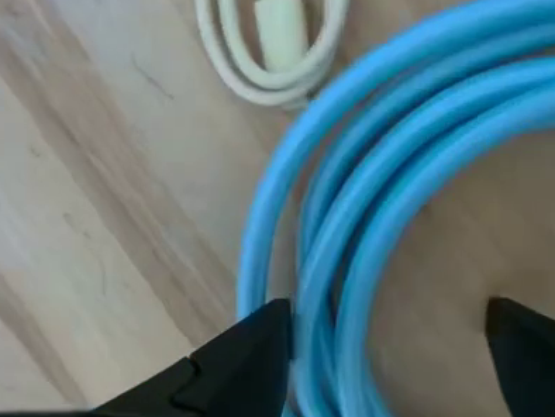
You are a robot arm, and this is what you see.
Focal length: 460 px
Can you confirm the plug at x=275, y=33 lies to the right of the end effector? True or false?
false
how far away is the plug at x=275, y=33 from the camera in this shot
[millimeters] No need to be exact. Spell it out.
eighty-nine millimetres
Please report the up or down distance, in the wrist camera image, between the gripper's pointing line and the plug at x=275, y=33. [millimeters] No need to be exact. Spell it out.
sixty-two millimetres up
